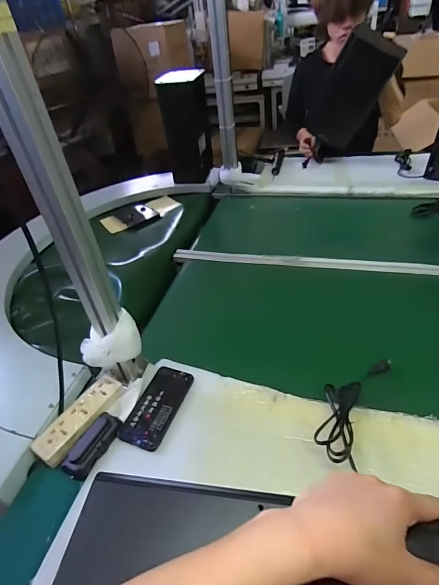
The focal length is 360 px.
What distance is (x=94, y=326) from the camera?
23.96 inches

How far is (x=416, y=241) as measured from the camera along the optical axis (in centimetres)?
116.3

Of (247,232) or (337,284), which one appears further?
(247,232)

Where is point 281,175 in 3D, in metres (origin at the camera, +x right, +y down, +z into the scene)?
(0.245, -0.465, 1.430)

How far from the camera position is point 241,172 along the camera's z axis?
52.95 inches

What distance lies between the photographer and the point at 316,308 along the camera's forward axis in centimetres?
81.5

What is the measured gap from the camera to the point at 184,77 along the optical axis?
1238 mm

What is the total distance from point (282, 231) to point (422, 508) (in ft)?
3.71

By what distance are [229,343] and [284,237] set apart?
64.3cm

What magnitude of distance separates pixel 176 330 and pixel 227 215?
2.180ft

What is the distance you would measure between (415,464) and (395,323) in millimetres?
275

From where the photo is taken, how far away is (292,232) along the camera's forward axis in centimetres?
133.8

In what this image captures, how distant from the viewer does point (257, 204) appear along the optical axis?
52.56 inches

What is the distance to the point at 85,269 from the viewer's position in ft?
1.77

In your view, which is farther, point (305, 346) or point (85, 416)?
point (305, 346)

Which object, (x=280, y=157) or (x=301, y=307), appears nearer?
(x=301, y=307)

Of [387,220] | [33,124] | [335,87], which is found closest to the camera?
[33,124]

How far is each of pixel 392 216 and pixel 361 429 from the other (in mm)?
832

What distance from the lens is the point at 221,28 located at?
3.512 feet

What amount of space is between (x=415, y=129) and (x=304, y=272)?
1.38 meters

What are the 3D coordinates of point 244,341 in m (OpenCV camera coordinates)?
(0.058, 0.117, 0.847)

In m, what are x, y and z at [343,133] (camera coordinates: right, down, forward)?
(0.498, -0.639, 1.441)

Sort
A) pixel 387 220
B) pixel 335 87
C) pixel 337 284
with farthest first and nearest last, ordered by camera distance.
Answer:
pixel 335 87, pixel 387 220, pixel 337 284
